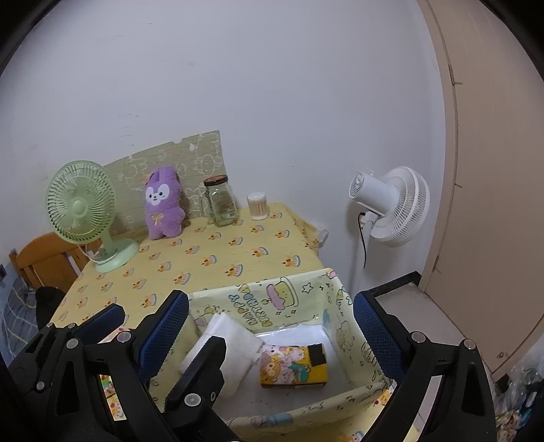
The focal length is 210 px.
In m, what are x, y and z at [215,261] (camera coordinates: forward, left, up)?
(0.456, 0.123, -0.060)

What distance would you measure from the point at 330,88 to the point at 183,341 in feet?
2.61

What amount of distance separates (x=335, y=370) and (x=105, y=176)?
0.60m

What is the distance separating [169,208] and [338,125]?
63.1 centimetres

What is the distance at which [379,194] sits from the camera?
0.59m

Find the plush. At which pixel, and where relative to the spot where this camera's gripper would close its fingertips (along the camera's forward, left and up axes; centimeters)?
(163, 203), offset (43.5, 32.1, 12.7)

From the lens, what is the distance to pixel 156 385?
130mm

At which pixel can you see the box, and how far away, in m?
(343,306), 0.194 m

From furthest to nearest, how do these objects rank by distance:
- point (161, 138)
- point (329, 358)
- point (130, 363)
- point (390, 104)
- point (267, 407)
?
point (390, 104) → point (161, 138) → point (329, 358) → point (267, 407) → point (130, 363)

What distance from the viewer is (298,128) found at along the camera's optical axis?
634 mm

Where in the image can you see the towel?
(227, 343)

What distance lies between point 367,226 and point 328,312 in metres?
0.53

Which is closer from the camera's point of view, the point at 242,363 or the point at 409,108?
the point at 242,363

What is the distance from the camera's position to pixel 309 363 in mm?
193

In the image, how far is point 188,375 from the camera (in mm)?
73

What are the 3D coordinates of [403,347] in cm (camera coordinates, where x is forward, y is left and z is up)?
(6.0, -5.1, -4.3)

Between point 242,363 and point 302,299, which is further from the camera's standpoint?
point 302,299

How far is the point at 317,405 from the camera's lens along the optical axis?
108mm

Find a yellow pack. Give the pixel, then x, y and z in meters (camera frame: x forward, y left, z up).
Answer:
(292,366), at (0.194, -0.023, -0.142)

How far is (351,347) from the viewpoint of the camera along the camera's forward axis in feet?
0.57

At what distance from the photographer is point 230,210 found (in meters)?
0.60
